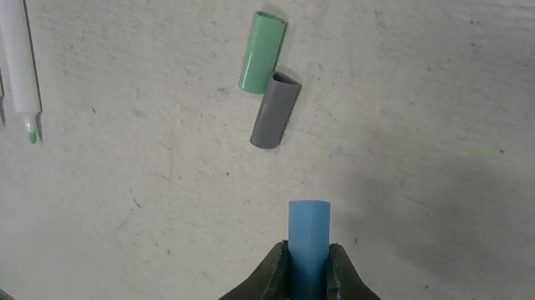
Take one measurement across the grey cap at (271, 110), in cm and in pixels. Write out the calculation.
Physical size ≈ 1.3 cm
Opposite edges: (260, 106), (289, 117)
Size in the image = √((289 - 260)² + (117 - 106)²) = 31 px
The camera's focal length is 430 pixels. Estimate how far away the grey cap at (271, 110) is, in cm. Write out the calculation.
Distance = focal length · physical size / size in the image = 430 · 1.3 / 31 = 18.0 cm
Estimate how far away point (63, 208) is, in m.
0.286
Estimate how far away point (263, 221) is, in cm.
20.6
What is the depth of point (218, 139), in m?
0.203
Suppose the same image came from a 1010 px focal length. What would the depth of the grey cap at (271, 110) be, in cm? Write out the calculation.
Distance = focal length · physical size / size in the image = 1010 · 1.3 / 31 = 42.4 cm
